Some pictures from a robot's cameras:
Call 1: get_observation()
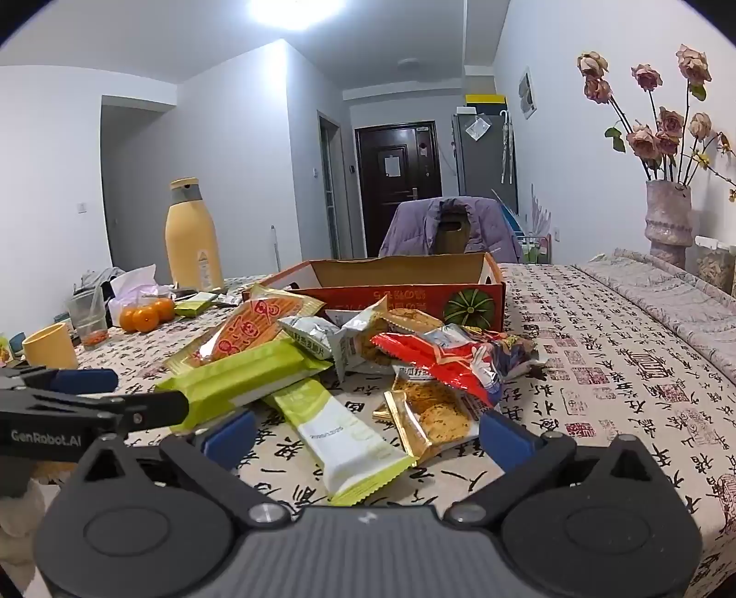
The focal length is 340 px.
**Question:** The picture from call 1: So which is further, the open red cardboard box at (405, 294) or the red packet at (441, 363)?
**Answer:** open red cardboard box

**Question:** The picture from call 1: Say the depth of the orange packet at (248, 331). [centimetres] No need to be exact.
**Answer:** 33

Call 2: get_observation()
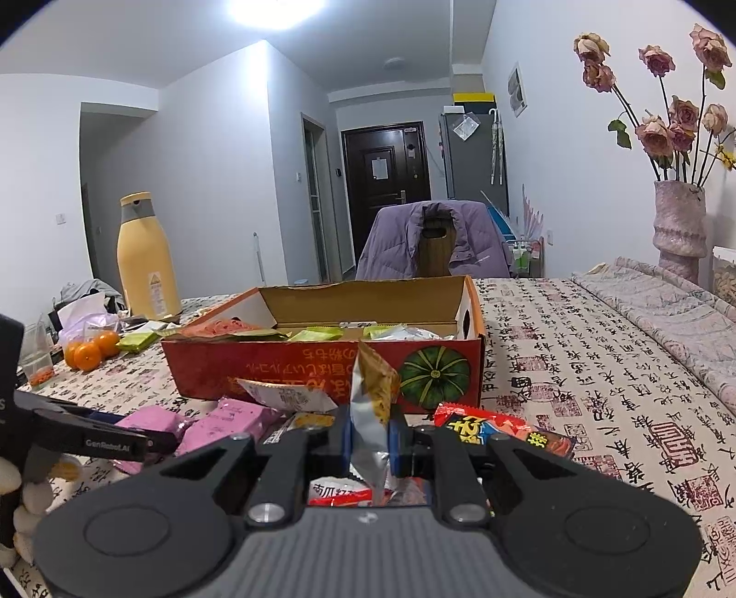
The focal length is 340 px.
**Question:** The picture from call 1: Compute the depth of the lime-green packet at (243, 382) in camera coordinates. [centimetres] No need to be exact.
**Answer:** 25

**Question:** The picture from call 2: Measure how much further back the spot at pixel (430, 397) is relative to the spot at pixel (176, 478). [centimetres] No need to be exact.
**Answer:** 21

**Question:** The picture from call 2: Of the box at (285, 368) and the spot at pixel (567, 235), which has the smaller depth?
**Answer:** box at (285, 368)

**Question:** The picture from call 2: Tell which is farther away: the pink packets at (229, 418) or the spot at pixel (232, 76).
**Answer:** spot at pixel (232, 76)

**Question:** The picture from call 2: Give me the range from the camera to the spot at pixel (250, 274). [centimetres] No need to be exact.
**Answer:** 296

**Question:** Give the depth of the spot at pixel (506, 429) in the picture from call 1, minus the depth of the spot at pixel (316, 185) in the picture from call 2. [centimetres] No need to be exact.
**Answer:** -366

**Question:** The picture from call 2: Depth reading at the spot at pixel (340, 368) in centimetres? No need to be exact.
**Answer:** 28

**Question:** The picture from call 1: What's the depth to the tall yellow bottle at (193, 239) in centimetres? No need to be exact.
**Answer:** 74

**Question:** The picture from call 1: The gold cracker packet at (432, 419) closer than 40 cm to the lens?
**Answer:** yes

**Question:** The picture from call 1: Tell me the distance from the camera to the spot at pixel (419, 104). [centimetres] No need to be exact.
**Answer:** 403

